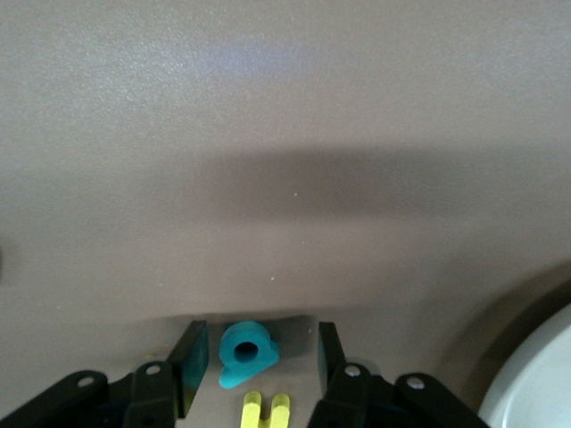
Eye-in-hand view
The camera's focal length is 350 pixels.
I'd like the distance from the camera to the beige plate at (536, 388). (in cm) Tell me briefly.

Roughly 16.7 centimetres.

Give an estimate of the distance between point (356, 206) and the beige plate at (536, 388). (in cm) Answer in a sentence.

It's about 12.8 centimetres.

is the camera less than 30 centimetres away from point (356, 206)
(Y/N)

Y

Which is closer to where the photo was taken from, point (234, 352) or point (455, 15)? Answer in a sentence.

Point (455, 15) is closest.

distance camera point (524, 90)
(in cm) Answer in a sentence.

Its depth is about 14.2 centimetres.

